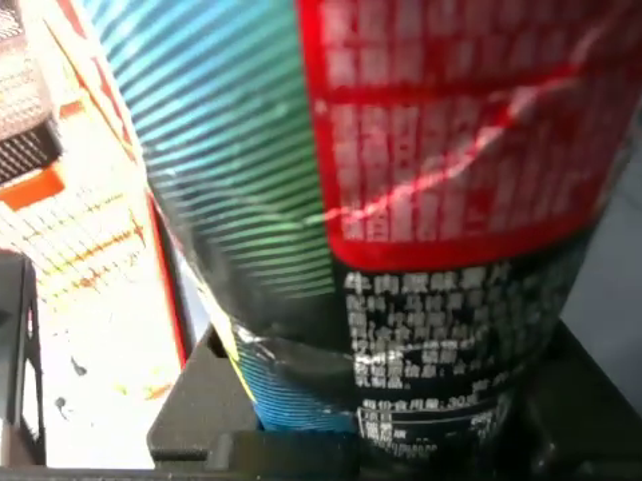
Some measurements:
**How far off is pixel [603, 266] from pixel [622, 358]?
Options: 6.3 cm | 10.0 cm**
6.3 cm

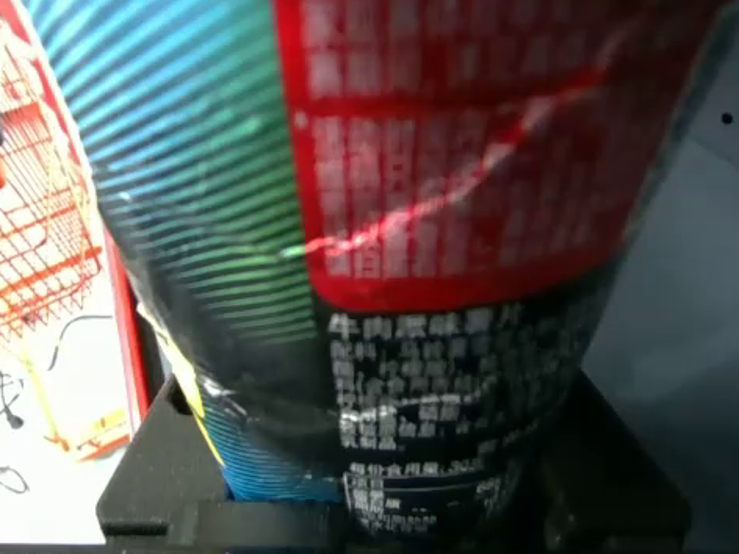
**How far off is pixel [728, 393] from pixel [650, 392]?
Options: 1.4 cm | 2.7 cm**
2.7 cm

